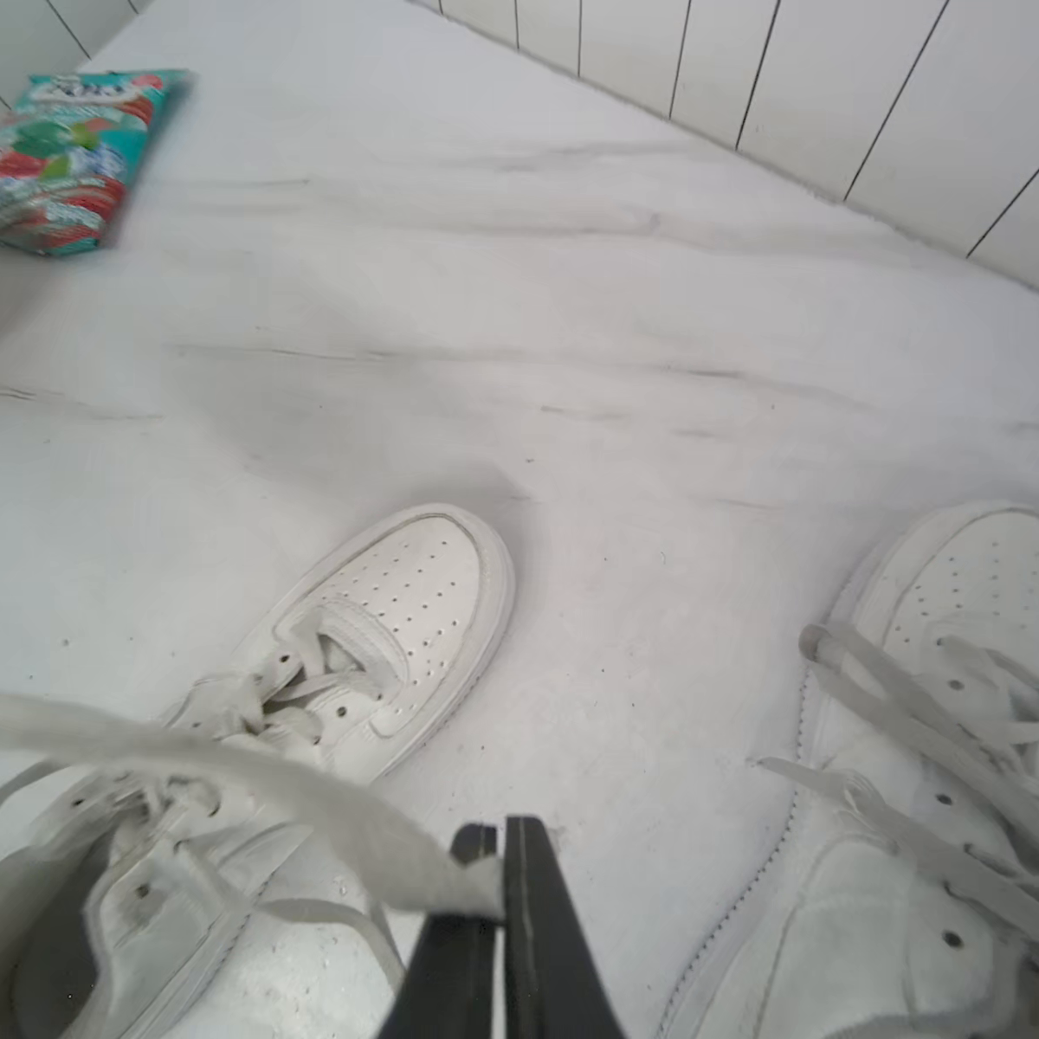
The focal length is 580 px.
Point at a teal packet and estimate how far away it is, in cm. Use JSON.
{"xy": [45, 189], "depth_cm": 40.4}
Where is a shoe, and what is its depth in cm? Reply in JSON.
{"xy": [963, 946], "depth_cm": 16.5}
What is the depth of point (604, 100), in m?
0.396
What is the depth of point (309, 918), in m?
0.265
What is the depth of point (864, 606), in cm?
25.7
